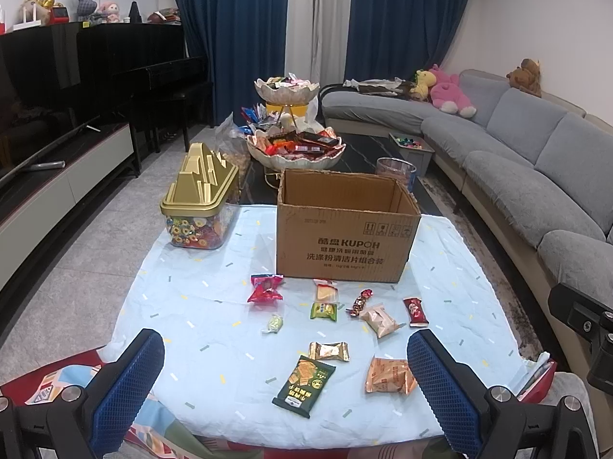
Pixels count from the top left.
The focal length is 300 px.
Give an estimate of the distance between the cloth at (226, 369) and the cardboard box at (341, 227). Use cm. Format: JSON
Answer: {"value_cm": 27.7}
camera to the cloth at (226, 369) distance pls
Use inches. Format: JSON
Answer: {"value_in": 15.5}
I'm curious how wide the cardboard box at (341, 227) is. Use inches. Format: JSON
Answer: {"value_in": 9.0}
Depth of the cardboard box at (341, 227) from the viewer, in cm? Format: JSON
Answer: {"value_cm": 46.3}
